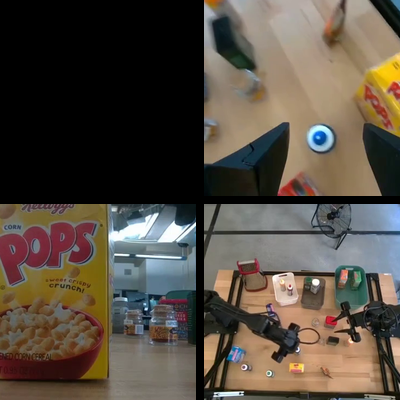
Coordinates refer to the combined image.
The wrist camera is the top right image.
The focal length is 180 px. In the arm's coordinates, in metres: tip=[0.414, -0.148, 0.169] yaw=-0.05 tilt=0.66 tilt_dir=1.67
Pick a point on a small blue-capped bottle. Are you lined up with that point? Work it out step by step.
Small blue-capped bottle: at (320, 137)
Where the gripper would land, going straight down: (328, 140)
Offset right in the picture ~ -0.008 m
Offset up in the picture ~ 0.003 m
Picture right, in the arm's axes = (cos(yaw), sin(yaw)) = (cos(-0.05), sin(-0.05)) = (0.999, -0.050)
Picture up, in the arm's axes = (-sin(yaw), cos(yaw)) = (0.050, 0.999)
Move = offset right * picture right + offset up * picture up = -0.008 * (0.999, -0.050) + 0.003 * (0.050, 0.999) = (-0.008, 0.003) m
Target = tip + move = (0.414, -0.148) + (-0.008, 0.003) = (0.406, -0.145) m
Distance to move = sqrt((-0.008)**2 + 0.003**2) = 0.009 m
Lined up (within 0.02 m)? 0.009 < 0.02, so yes
